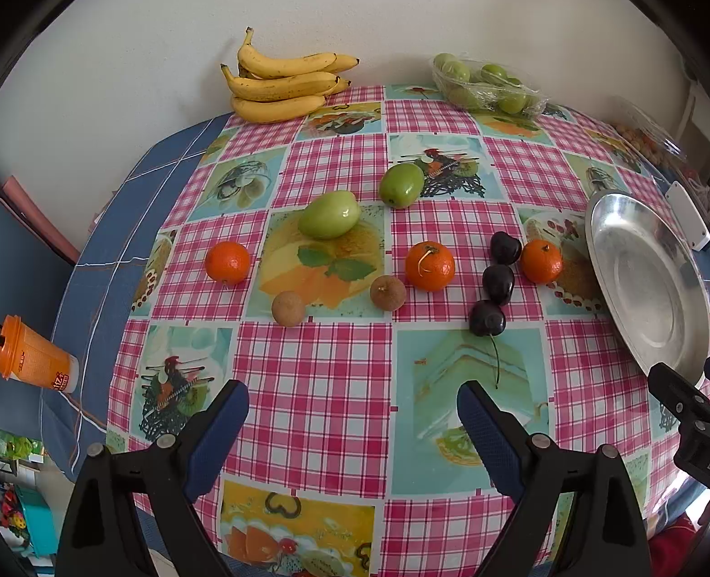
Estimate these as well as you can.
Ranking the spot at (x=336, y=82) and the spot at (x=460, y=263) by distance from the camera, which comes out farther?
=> spot at (x=336, y=82)
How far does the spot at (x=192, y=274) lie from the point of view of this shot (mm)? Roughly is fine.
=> 254
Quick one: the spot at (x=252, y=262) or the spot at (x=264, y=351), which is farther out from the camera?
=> spot at (x=252, y=262)
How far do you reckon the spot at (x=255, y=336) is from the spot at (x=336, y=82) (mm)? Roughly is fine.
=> 376
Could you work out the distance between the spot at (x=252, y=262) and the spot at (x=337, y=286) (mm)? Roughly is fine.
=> 89
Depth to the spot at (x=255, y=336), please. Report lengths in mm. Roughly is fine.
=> 210
